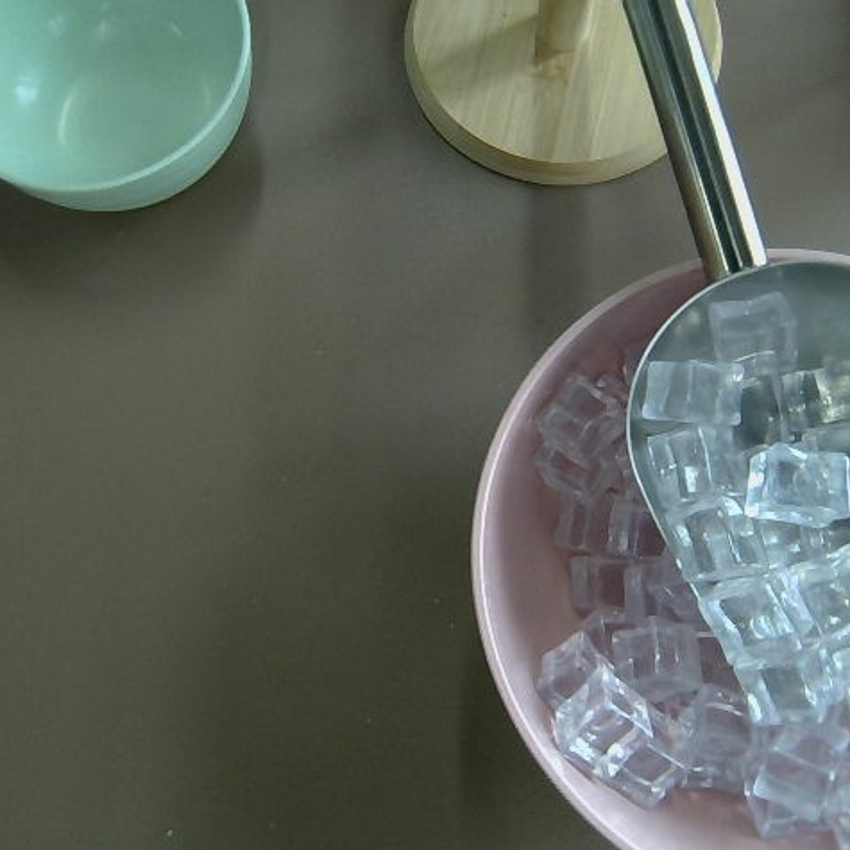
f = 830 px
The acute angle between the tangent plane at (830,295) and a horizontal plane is 79 deg.
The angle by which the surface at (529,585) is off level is 65 deg.
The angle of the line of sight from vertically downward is 14 deg.
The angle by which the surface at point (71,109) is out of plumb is 73 deg.
